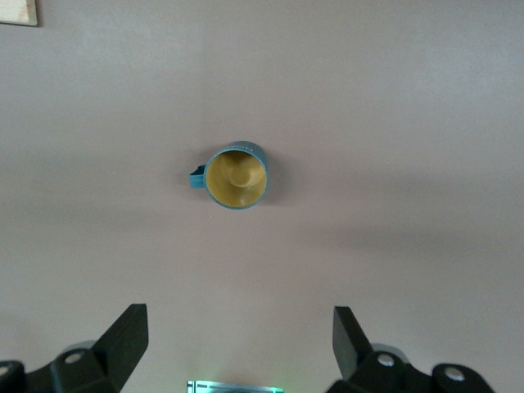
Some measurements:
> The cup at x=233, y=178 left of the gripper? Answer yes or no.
yes
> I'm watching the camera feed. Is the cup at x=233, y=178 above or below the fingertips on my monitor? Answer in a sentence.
The cup at x=233, y=178 appears above the fingertips in the picture.
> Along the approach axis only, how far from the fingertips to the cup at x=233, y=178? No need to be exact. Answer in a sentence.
The approach-axis offset between the TCP and the cup at x=233, y=178 is 35 centimetres.
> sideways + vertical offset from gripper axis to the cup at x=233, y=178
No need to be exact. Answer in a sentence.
The in-plane displacement from the gripper axis to the cup at x=233, y=178 amounts to 3 centimetres left and 5 centimetres up.
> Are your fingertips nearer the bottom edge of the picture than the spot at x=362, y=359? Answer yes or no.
No.
